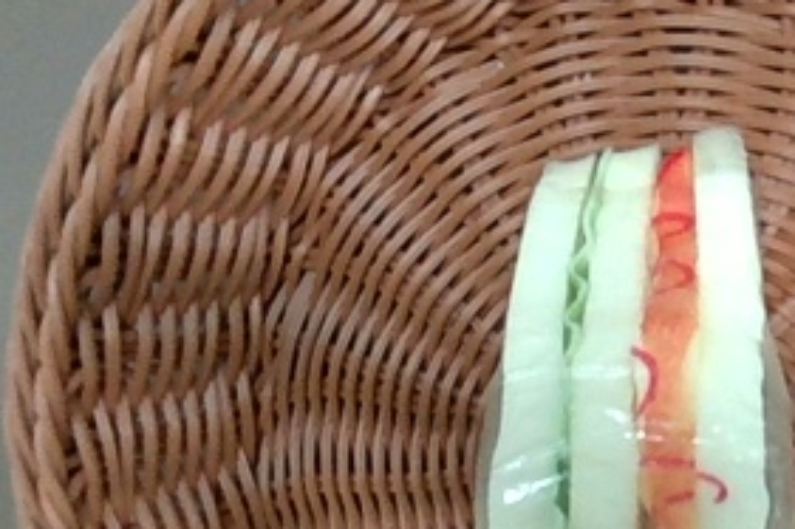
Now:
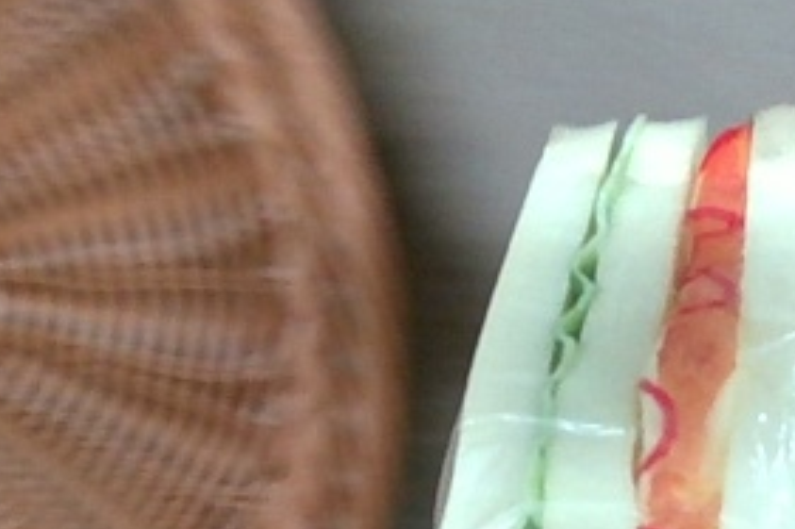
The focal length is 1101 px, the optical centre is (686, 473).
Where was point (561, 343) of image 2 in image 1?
moved
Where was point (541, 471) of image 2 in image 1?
moved
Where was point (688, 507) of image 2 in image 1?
moved
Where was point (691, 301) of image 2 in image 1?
moved
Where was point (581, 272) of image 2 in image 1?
moved
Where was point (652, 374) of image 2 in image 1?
moved
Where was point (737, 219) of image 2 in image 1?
moved
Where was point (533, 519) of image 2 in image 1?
moved
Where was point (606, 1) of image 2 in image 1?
out of view
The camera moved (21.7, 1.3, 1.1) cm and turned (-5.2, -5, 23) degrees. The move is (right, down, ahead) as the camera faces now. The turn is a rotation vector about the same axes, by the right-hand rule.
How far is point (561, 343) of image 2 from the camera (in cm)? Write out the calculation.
Match in image 1: it moved, so can't triangulate
Depth by eye ≈ 15.9 cm
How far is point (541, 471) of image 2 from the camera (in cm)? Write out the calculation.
Match in image 1: it moved, so can't triangulate
Depth by eye ≈ 14.7 cm
